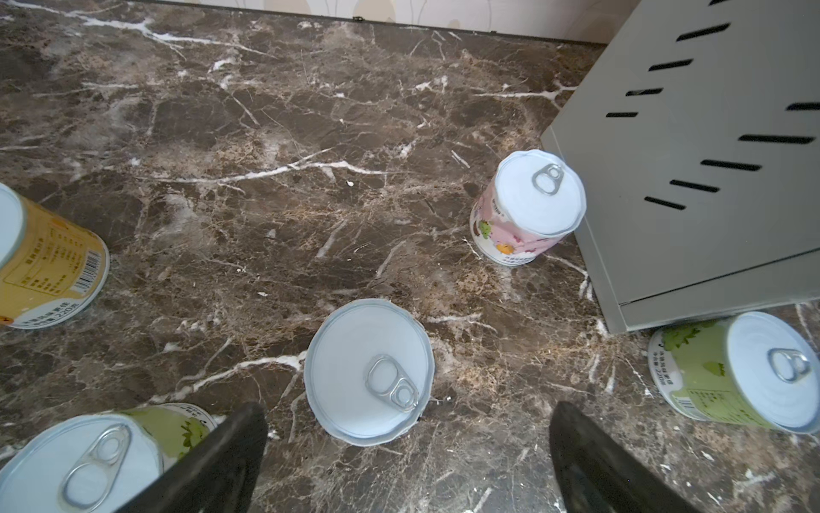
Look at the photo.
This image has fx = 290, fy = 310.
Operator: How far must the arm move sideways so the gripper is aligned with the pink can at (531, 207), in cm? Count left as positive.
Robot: -9.8
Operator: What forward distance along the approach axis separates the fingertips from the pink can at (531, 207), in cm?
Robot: 15.1
